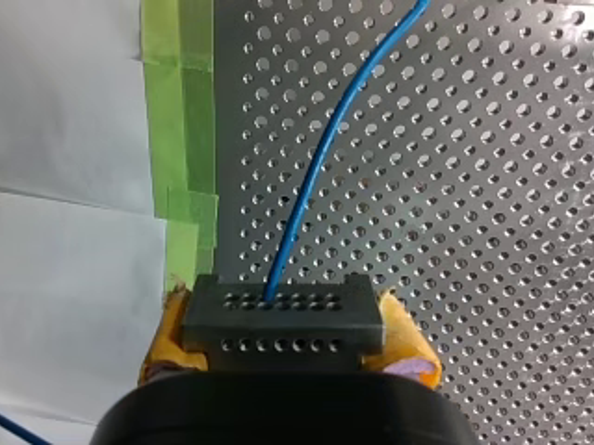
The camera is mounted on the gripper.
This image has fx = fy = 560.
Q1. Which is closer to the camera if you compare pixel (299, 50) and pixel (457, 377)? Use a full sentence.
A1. Out of pixel (299, 50) and pixel (457, 377), closest to the camera is pixel (299, 50).

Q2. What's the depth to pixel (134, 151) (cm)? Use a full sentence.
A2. The picture puts pixel (134, 151) at a depth of 42.2 cm.

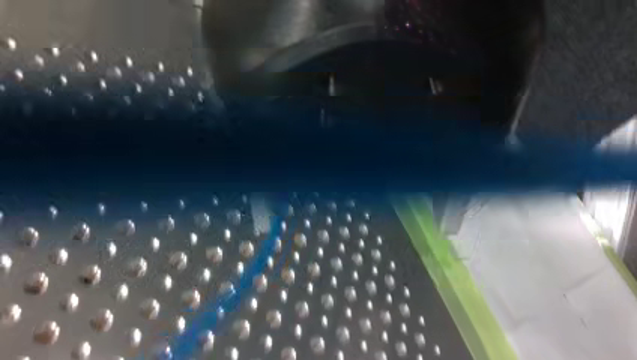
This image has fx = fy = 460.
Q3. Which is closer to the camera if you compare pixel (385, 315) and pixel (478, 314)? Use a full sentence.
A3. Out of pixel (385, 315) and pixel (478, 314), closest to the camera is pixel (385, 315).

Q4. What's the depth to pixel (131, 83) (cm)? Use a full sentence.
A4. The picture puts pixel (131, 83) at a depth of 26.6 cm.

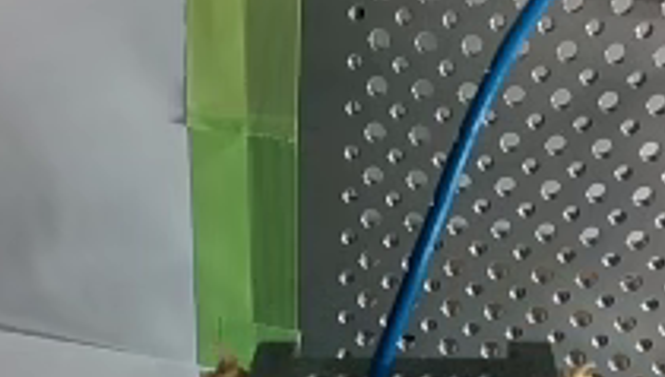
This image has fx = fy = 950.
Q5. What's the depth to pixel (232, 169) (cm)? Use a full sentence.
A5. The picture puts pixel (232, 169) at a depth of 44.0 cm.

